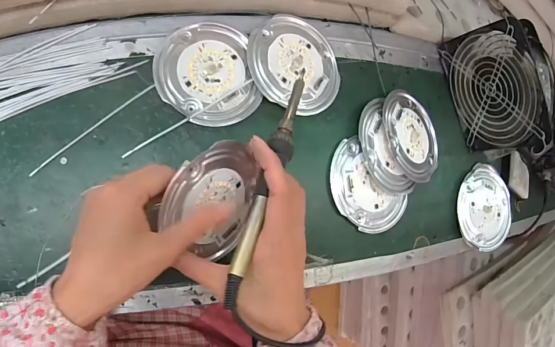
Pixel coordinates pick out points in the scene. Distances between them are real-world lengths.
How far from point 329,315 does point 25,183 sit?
1.156 metres

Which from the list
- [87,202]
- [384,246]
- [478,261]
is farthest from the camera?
[478,261]

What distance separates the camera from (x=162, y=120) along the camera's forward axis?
307 mm

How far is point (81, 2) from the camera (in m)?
0.266

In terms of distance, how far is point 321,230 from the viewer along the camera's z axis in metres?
0.356

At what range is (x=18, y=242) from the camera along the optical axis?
0.248 m

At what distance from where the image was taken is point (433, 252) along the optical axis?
1.324 feet

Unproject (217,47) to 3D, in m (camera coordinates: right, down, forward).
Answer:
(-0.053, -0.124, 0.330)

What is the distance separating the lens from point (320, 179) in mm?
363

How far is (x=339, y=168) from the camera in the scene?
36.8cm

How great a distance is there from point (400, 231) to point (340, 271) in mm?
95

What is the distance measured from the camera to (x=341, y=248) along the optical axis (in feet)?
1.191

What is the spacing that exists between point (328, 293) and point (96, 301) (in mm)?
1143

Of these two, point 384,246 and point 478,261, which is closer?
point 384,246

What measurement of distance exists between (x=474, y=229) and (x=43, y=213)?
1.669 ft

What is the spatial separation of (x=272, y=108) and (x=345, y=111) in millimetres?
88

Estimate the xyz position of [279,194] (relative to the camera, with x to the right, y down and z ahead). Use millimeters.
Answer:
(1, 15, 255)

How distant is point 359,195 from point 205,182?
0.593ft

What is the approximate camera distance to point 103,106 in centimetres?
28.9

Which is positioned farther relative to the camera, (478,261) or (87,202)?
(478,261)

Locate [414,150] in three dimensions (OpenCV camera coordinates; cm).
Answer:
(16.3, -3.1, 40.1)

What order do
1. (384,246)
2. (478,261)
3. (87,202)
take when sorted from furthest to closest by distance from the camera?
(478,261) > (384,246) > (87,202)
